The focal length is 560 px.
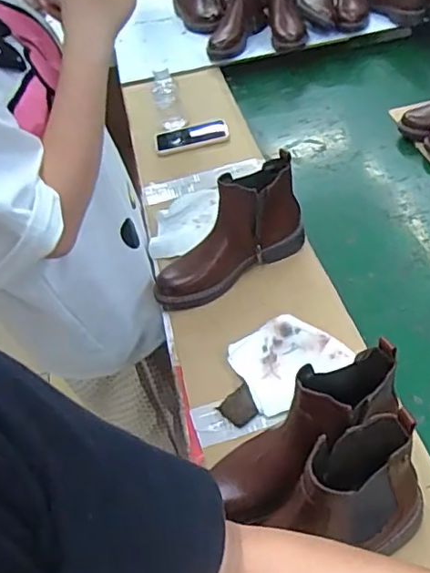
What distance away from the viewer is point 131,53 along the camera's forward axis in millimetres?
1670

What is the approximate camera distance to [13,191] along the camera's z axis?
61.4 centimetres

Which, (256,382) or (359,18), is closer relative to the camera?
(256,382)

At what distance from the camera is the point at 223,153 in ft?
3.717

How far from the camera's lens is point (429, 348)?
2.468 feet

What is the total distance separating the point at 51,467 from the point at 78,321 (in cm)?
60.8

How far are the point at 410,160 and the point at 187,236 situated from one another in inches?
18.35

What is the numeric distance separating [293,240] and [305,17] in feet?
2.682

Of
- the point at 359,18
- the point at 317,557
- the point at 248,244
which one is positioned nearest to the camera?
the point at 317,557

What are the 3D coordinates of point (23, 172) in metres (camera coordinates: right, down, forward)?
(-0.205, -0.124, 0.627)

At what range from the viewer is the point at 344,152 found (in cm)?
111.9

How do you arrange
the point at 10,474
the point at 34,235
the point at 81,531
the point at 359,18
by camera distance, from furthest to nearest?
the point at 359,18, the point at 34,235, the point at 81,531, the point at 10,474

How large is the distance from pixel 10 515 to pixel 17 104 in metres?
0.527

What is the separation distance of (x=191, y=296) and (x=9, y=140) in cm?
33.1

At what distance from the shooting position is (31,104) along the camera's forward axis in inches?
25.79

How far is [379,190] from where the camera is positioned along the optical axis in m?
1.003

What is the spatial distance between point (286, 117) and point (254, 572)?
43.59 inches

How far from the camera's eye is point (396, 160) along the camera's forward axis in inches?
41.87

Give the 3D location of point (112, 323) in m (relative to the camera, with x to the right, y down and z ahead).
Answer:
(-0.151, 0.055, 0.860)

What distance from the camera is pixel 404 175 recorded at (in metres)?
1.018

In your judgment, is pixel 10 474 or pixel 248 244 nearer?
pixel 10 474

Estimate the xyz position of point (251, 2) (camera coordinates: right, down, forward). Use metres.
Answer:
(0.106, -0.797, 1.556)

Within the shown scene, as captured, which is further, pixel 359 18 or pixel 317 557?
pixel 359 18
